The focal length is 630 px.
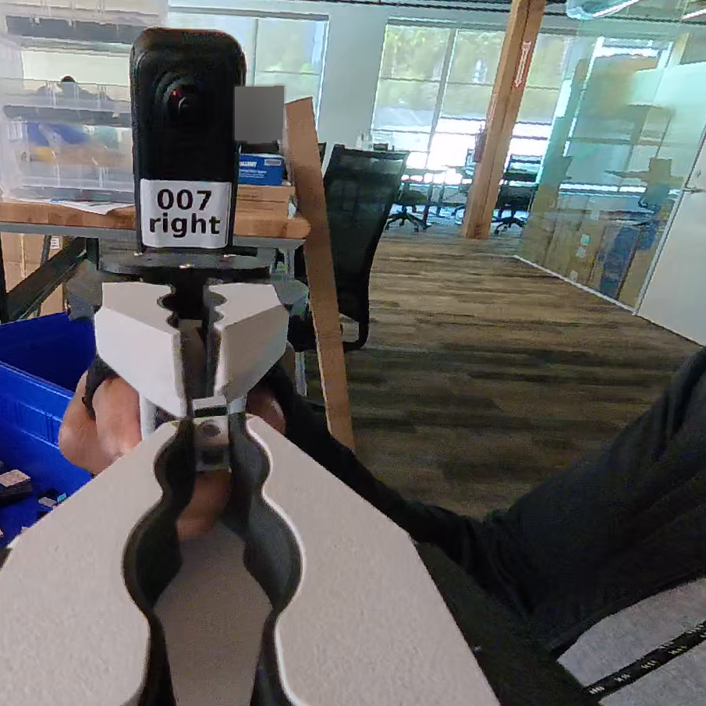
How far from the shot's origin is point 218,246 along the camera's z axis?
300 millimetres

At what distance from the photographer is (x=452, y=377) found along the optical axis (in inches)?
143.29

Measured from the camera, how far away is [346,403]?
207.4 centimetres

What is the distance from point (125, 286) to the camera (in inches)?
8.81

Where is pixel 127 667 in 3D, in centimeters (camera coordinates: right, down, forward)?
(-2.6, 3.7, 6.5)

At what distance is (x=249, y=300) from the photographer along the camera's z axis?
21.3 centimetres

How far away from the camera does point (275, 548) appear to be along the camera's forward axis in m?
0.095

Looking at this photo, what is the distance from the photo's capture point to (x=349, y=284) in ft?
7.757

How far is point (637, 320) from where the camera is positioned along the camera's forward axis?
5499mm

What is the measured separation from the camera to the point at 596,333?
494.6 cm

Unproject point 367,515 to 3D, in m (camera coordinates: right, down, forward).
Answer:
(0.002, 0.026, 0.101)
